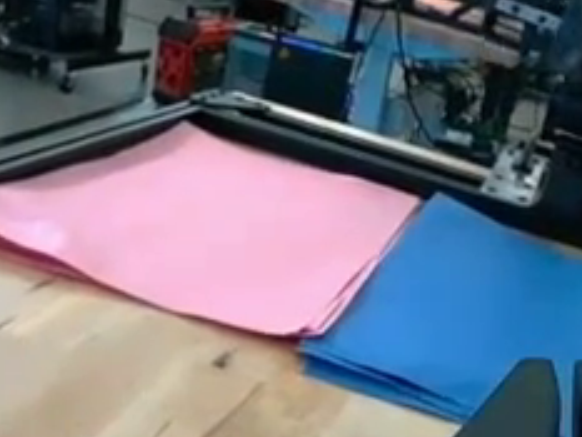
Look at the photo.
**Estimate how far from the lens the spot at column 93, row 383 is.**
about 0.413 meters

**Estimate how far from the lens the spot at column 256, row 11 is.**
about 3.789 meters

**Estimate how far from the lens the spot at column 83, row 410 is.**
about 0.391 meters

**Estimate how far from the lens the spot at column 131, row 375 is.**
about 0.420 meters

